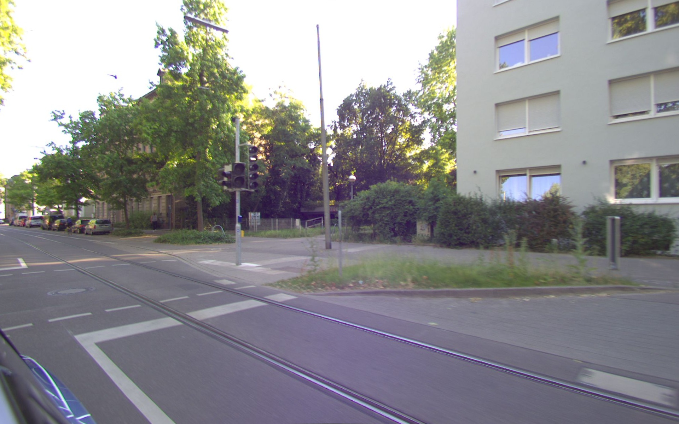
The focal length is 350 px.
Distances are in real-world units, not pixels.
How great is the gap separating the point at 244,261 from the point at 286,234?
36.6 ft

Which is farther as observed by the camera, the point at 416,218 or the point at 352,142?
the point at 352,142

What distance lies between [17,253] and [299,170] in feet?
75.4

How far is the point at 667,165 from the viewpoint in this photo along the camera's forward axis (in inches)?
467

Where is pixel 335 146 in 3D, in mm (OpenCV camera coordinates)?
(120, -7436, 41920)

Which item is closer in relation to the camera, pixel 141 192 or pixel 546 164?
pixel 546 164

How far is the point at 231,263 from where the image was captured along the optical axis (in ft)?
36.4

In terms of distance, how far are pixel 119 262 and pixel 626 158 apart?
17591mm

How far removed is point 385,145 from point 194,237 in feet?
75.2

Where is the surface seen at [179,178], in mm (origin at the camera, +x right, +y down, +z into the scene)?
(-9976, -2040, 22790)

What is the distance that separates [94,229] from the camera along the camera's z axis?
105ft

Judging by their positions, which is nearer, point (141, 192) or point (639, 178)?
point (639, 178)

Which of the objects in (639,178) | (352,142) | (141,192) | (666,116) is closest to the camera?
(666,116)

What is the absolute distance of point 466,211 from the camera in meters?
14.1

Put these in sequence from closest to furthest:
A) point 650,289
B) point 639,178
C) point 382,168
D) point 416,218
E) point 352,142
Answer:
1. point 650,289
2. point 639,178
3. point 416,218
4. point 382,168
5. point 352,142

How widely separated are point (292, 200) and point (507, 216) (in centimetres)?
3056

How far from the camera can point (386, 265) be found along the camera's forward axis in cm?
801

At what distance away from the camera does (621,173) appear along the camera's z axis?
503 inches

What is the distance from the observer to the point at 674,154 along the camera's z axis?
11.6 meters

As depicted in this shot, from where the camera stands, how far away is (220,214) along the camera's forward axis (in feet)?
117

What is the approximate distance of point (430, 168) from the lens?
1742 inches

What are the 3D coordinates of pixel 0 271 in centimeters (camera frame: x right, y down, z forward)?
(-911, 161, 963)

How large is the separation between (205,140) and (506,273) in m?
20.1
